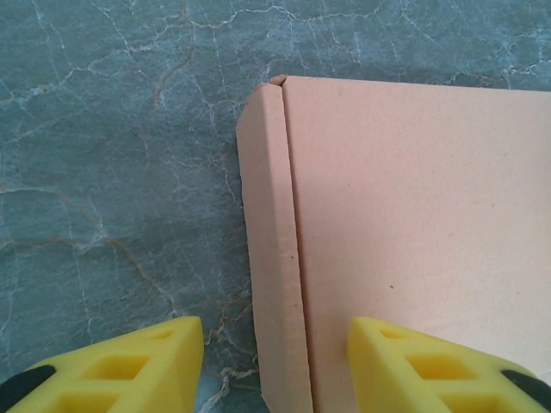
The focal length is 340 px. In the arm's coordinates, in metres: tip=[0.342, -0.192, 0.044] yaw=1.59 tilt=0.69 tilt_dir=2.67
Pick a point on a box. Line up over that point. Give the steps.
Box: at (397, 198)
Spot straight below the gripper: (275, 332)
Offset right in the image ≈ 0.039 m
Offset up in the image ≈ 0.038 m
Image right, in the arm's axes = (cos(yaw), sin(yaw)) = (cos(1.59), sin(1.59)) = (-0.019, 1.000)
Image up, in the arm's axes = (-sin(yaw), cos(yaw)) = (-1.000, -0.019)
Move = offset right × image right + offset up × image up = 0.039 × (-0.019, 1.000) + 0.038 × (-1.000, -0.019) = (-0.039, 0.038) m
Target = tip + move = (0.342, -0.192) + (-0.039, 0.038) = (0.303, -0.154) m
Distance to move = √((-0.039)² + 0.038²) = 0.054 m
Lined up before moving (within 0.02 m)? 0.054 ≥ 0.02, so no
